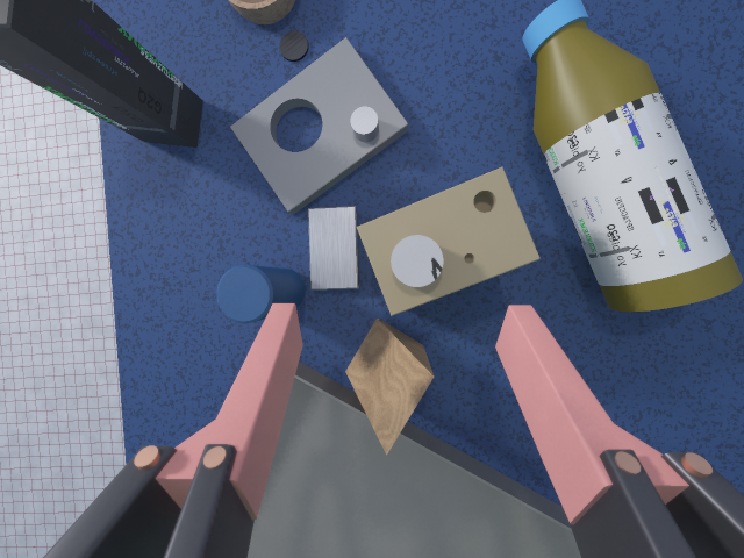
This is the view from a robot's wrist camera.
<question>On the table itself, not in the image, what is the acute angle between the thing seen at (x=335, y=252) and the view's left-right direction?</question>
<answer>88°</answer>
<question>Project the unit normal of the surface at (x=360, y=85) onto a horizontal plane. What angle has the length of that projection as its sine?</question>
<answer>0°</answer>
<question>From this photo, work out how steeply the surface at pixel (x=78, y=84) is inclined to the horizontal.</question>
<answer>90°</answer>
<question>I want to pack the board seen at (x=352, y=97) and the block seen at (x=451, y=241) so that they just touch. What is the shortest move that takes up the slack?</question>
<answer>5 cm</answer>
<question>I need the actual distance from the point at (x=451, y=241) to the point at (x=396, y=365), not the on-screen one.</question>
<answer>7 cm</answer>
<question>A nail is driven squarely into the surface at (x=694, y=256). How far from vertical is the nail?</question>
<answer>5°</answer>
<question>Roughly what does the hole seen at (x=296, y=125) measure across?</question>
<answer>4 cm</answer>
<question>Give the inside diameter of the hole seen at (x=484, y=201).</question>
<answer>1 cm</answer>
